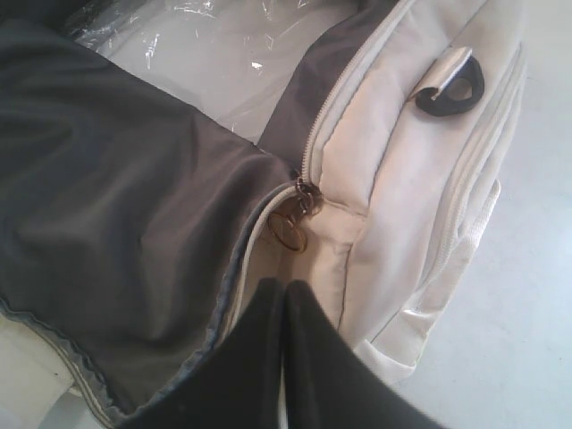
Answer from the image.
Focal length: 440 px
Prompt: Does the spot at 191,361 lie farther from the camera than the spot at 535,271? True or false?
Response: False.

Prompt: I'd like to know which is nearer the camera: the spot at 413,71 or the spot at 20,204.
Response: The spot at 413,71 sits closer.

Prompt: Less than 90 cm from the camera: is that where the spot at 531,162 is? True or false?
Response: True.

Prompt: which of the spot at 326,145 and the spot at 503,253 does the camera see from farther away
Response: The spot at 503,253, I'd say.

